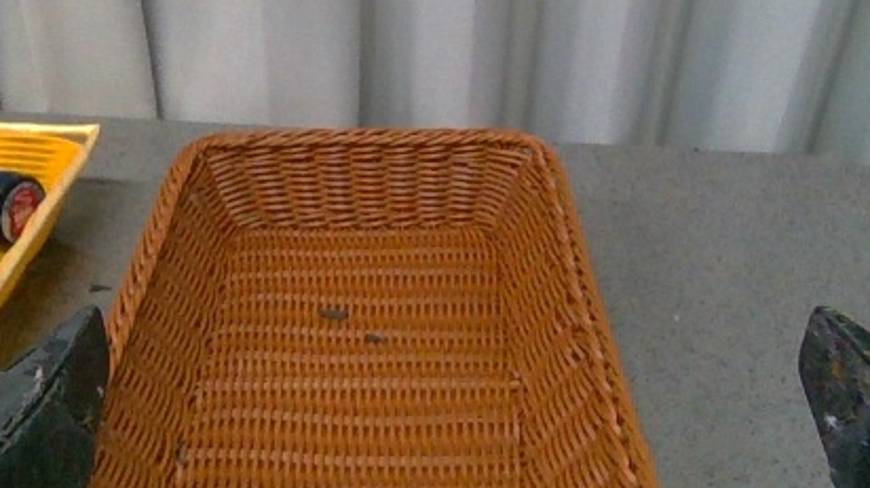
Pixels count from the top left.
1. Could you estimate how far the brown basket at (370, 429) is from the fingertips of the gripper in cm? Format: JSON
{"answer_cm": 33.7}
